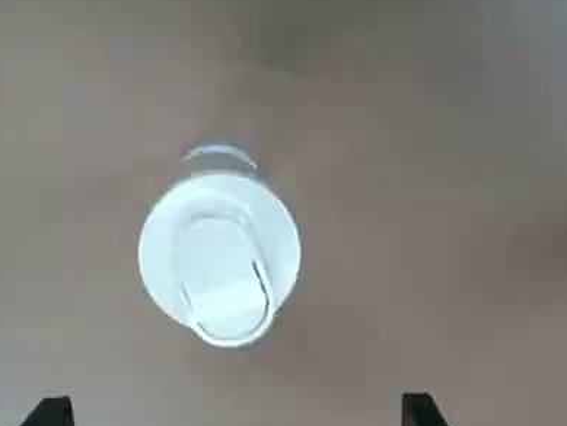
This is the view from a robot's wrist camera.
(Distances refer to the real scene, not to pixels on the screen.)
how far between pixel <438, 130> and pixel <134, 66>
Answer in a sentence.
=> The distance from pixel <438, 130> to pixel <134, 66> is 9.1 inches.
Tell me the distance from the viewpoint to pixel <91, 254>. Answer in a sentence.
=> The distance from the camera to pixel <91, 254> is 16.6 inches.
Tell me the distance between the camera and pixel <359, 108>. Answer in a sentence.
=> In this image, the depth of pixel <359, 108> is roughly 16.6 inches.
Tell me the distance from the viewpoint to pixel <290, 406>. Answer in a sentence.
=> Measured from the camera, pixel <290, 406> is 18.2 inches away.
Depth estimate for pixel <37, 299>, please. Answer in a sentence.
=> The range from the camera to pixel <37, 299> is 16.7 inches.
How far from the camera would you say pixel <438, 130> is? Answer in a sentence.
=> The estimated depth of pixel <438, 130> from the camera is 17.0 inches.
